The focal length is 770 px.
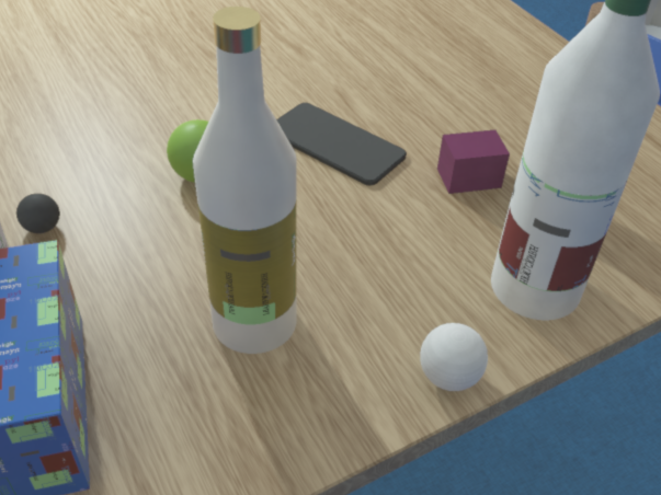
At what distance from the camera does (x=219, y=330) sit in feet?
2.22

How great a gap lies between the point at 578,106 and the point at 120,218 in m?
0.47

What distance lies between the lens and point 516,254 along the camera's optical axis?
2.244ft

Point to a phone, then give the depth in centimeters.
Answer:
(340,144), 88.6 centimeters

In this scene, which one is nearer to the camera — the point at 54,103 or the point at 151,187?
the point at 151,187

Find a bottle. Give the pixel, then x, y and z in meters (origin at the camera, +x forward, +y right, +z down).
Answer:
(578, 158), at (0.586, 0.190, -0.069)

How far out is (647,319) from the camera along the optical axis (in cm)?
72.3

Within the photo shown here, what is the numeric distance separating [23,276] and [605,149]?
453 millimetres

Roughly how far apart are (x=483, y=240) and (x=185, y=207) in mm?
312

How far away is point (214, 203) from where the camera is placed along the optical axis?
56.5cm

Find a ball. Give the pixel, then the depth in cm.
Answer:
(37, 213), 75.2 cm

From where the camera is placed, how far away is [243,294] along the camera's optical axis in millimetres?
626

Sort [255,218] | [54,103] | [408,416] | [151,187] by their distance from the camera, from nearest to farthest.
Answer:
[255,218], [408,416], [151,187], [54,103]

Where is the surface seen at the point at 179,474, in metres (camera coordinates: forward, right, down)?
(0.598, -0.116, 0.174)

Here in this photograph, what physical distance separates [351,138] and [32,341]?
17.86 inches

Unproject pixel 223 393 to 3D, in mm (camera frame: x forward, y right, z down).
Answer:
(651, -90, 122)

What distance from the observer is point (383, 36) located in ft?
3.53

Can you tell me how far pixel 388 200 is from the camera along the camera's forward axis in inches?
32.72

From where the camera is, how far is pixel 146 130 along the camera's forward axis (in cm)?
90.4
